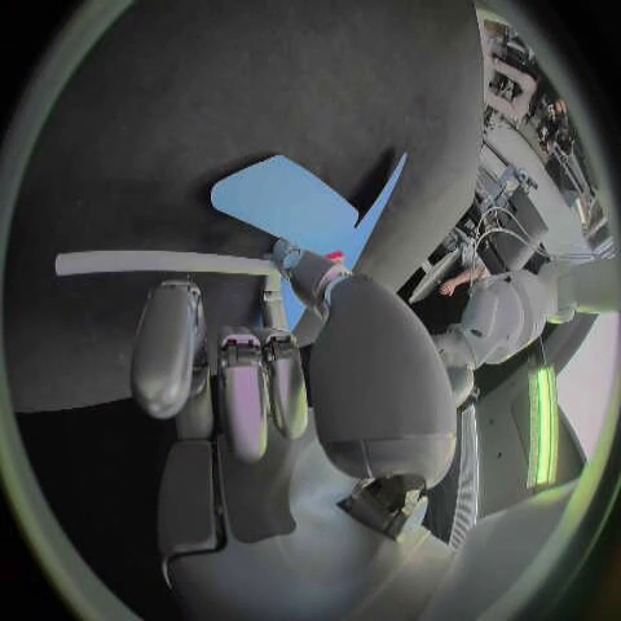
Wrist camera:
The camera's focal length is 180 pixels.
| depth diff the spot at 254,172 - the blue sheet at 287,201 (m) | -0.026 |
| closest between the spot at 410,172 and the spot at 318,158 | spot at 318,158 |
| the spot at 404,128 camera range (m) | 0.135 |
